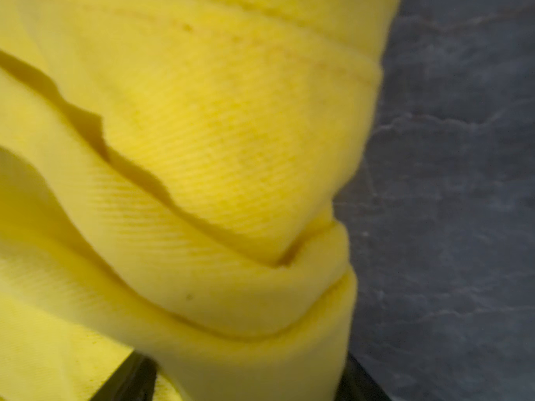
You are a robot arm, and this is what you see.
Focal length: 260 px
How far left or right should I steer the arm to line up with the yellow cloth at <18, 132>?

Approximately 0.068 meters to the left.

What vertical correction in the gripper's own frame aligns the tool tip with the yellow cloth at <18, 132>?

Move the gripper 0.072 meters up.

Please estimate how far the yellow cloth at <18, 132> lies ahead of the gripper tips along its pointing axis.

That'd be 0.019 meters.

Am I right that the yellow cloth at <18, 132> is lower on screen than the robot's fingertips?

No.

